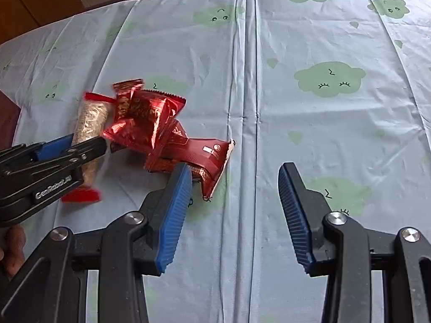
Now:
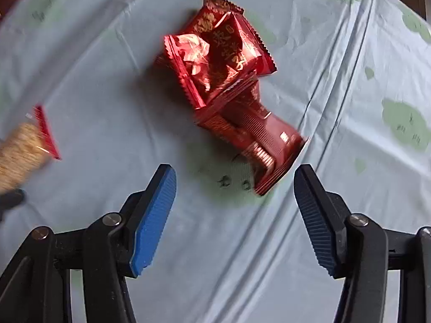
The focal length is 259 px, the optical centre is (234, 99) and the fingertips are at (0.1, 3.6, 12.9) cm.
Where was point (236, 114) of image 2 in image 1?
[168, 151]
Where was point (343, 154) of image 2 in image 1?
[275, 136]
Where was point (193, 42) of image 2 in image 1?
[122, 124]
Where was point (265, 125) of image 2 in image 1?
[188, 148]
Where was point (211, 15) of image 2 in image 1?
[124, 98]
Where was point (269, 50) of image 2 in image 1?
[180, 95]
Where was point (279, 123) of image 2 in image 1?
[201, 141]
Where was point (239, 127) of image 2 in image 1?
[171, 159]
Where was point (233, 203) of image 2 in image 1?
[201, 214]
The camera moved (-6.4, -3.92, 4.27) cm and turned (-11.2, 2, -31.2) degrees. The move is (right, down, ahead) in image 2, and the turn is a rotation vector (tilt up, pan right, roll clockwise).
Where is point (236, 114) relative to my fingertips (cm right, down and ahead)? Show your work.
Same point in image 1: (168, 151)
Lens distortion: small
Without the rotation = (168, 151) rotated by (11.2, -2, 31.2) degrees = (155, 58)
Parallax in x = 155 - 236 = -81 px
Pixels from centre = 155 - 234 = -79 px
Depth = (focal length · move right - pixels from centre · move ahead) / parallax = (259 · (-6.4) - (-79) · 4.27) / (-81) = (-1657.6 - (-337.33)) / (-81) = -1320.27 / (-81) = 16.3 cm
Right of the camera = (x - centre x) · depth / focal length = (236 - 234) · 16.3 / 259 = 0.1 cm
Down from the camera = (y - centre y) · depth / focal length = (114 - 99) · 16.3 / 259 = 0.9 cm
Offset = (right, down, depth) - fingertips = (0.1, 0.9, 16.3) - (0.1, 3.6, 12.9) = (0.0, -2.7, 3.4) cm
Between the fingers? no
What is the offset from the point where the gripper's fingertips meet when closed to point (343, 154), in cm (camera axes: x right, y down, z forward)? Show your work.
Same point in image 1: (275, 136)
Lens distortion: too large to triangulate
Estimated depth ≈ 17.8 cm
Right of the camera ≈ 8.1 cm
Down from the camera ≈ 4.1 cm
Offset = (right, down, depth) - fingertips = (8.1, 4.1, 17.8) - (0.1, 3.6, 12.9) = (8.0, 0.5, 4.9) cm
Between the fingers? no
